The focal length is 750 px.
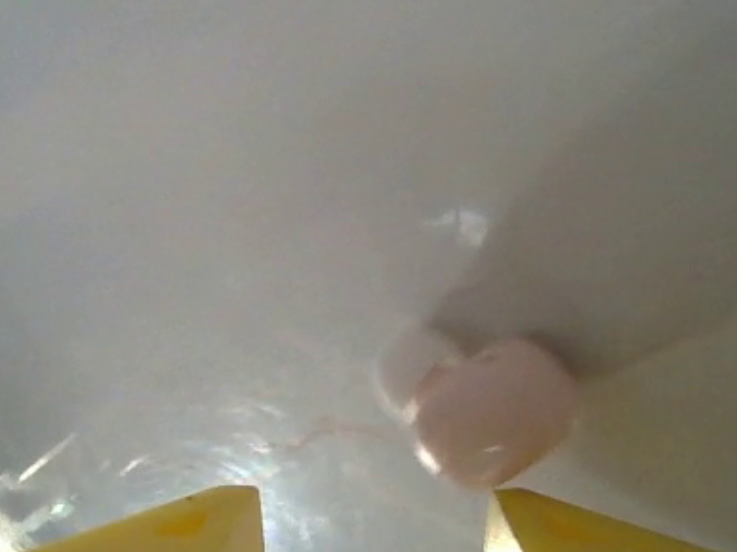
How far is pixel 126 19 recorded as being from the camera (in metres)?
0.10

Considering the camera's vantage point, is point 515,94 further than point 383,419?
No

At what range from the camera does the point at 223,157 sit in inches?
4.25

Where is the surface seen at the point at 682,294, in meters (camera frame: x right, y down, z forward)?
(0.031, 0.002, 0.075)

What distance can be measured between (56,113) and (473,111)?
85 millimetres

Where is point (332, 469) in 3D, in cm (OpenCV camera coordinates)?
(-0.6, 3.4, 13.4)

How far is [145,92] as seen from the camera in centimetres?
11.1

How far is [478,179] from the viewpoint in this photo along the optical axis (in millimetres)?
83

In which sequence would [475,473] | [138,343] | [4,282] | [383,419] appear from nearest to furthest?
[475,473] → [383,419] → [138,343] → [4,282]

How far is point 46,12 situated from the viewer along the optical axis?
0.12 meters

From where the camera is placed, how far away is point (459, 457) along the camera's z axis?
0.09 m

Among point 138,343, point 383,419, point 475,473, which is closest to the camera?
point 475,473

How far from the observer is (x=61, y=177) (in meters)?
0.14

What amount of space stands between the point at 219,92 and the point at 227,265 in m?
0.03

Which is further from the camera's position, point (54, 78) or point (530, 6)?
point (54, 78)

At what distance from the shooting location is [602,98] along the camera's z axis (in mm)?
69

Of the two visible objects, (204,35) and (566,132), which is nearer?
(566,132)

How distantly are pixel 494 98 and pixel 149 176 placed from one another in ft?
0.22

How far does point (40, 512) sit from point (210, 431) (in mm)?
166

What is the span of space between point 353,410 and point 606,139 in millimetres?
65

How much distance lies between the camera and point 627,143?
7.0cm

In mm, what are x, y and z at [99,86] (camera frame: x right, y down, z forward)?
(-43, -30, 118)
